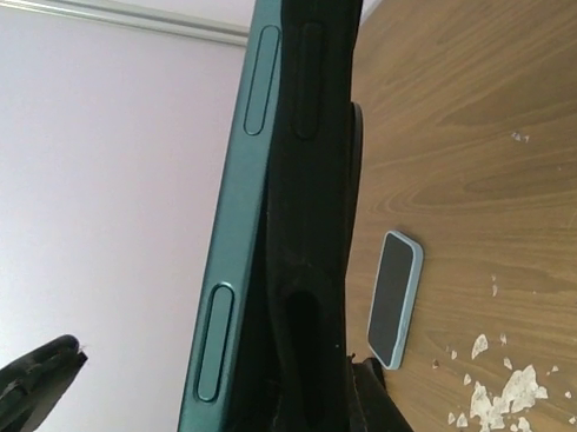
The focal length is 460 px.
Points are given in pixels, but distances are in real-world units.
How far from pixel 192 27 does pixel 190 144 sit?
7.80 inches

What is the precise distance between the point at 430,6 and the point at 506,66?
172 millimetres

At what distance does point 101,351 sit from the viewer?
2.439 feet

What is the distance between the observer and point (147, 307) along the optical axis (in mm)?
764

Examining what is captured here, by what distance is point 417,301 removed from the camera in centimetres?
48.4

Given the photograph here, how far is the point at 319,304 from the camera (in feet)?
0.21

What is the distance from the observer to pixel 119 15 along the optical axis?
2.543 ft

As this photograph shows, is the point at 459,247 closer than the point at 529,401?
No

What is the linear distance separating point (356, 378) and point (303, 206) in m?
0.03

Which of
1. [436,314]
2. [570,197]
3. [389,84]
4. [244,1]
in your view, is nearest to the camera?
[570,197]

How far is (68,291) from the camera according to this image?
29.02 inches

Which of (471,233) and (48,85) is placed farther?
(48,85)

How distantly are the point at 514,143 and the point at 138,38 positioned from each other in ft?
2.16

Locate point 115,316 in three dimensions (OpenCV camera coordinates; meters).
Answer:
(-0.276, 0.161, 0.751)

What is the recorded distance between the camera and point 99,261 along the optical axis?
752 mm

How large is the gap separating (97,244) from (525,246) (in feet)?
2.10

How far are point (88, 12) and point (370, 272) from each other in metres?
0.61

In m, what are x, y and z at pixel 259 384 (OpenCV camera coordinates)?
(-0.005, 0.027, 0.074)

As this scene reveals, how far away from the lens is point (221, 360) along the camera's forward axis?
7.1 cm

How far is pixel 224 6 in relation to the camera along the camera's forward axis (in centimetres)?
75.5

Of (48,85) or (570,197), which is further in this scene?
(48,85)

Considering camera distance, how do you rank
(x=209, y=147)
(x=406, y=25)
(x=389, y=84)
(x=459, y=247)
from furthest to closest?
1. (x=209, y=147)
2. (x=389, y=84)
3. (x=406, y=25)
4. (x=459, y=247)

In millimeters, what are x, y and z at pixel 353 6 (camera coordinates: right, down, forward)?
(10, -32, 71)
